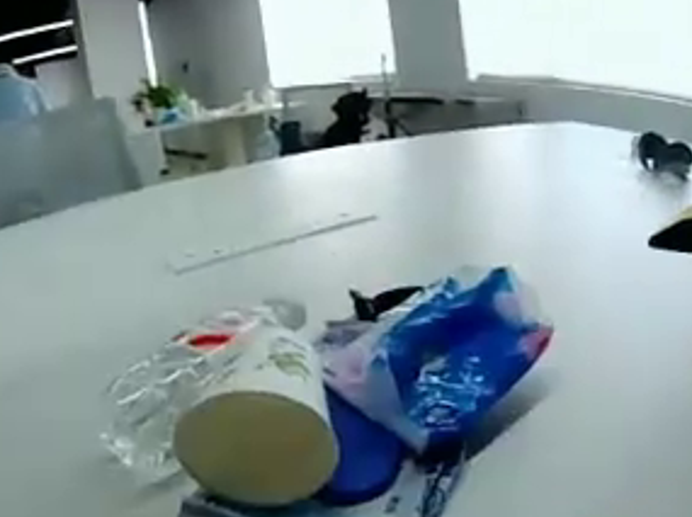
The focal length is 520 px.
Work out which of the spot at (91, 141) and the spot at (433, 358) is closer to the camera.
The nearer one is the spot at (433, 358).
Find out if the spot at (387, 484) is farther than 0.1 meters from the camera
Yes
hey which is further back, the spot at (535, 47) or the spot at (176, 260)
The spot at (535, 47), I'd say.
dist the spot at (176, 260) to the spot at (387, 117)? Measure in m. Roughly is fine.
Just about 2.7 meters.
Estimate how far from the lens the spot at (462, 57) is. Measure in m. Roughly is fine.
Looks like 2.9 meters.
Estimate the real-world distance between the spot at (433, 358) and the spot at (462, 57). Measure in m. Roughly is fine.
Somewhere around 2.9 meters.
